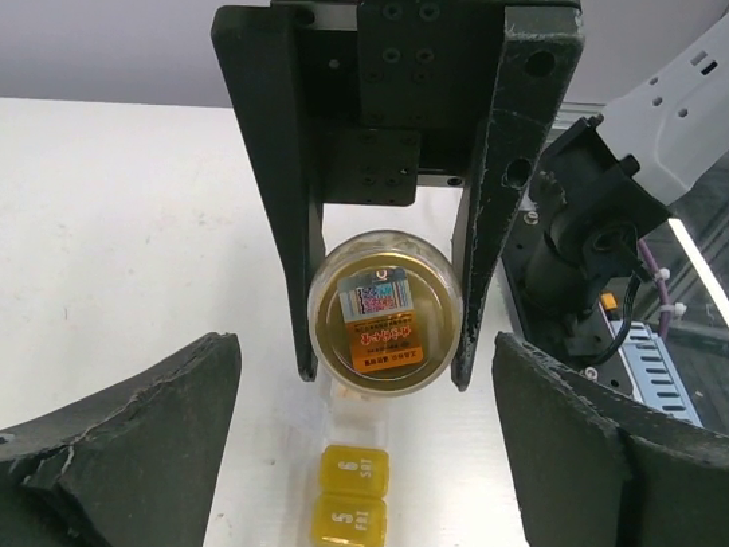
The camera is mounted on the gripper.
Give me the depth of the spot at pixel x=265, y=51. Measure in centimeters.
14.4 centimetres

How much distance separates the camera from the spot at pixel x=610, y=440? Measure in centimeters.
7.6 centimetres

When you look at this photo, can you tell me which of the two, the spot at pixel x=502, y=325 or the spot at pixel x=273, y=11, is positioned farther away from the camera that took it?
the spot at pixel x=502, y=325

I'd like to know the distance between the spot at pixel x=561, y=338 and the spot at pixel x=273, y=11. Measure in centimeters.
34.8 centimetres

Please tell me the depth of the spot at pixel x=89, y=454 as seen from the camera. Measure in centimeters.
7.3 centimetres

